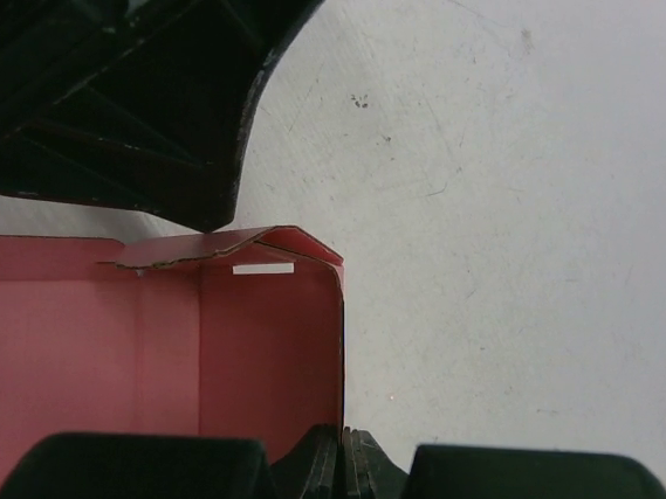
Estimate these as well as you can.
The distance between the camera and the box at (142,346) comes out to eighteen centimetres.
Going straight from the spot at pixel (116,164) to the box at (142,346) covers nine centimetres.
The distance between the lens and the spot at pixel (531,2) is thirty-three centimetres.
The spot at pixel (558,257) appears at a camera distance of thirty-four centimetres.
The estimated distance from the spot at pixel (598,116) to the spot at pixel (263,355) is thirty-five centimetres.
